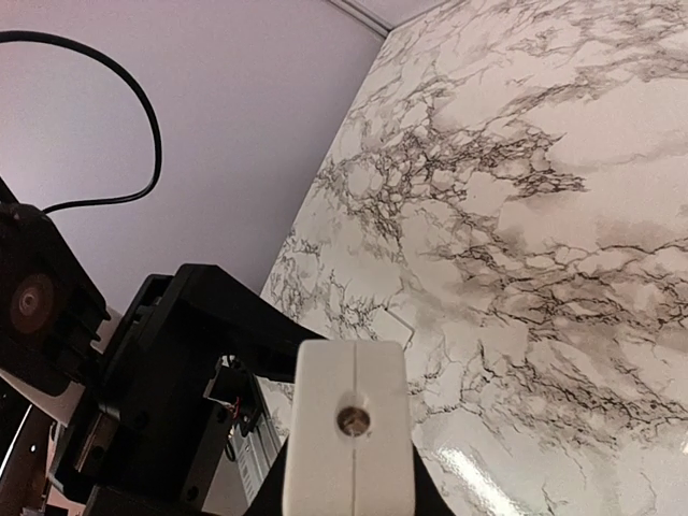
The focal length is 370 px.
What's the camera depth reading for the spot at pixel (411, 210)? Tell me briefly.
Looks like 39.1 cm.
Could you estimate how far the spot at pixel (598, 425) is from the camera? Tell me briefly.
I'd say 15.2 cm.
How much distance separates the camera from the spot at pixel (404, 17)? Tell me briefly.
Roughly 65.2 cm from the viewpoint.
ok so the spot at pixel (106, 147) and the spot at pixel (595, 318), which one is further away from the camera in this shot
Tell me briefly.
The farther one is the spot at pixel (106, 147).
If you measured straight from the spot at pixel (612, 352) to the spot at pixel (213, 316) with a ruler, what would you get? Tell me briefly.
That's roughly 20.4 cm.
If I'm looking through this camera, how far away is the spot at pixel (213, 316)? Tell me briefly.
The camera is 12.8 cm from the spot at pixel (213, 316).
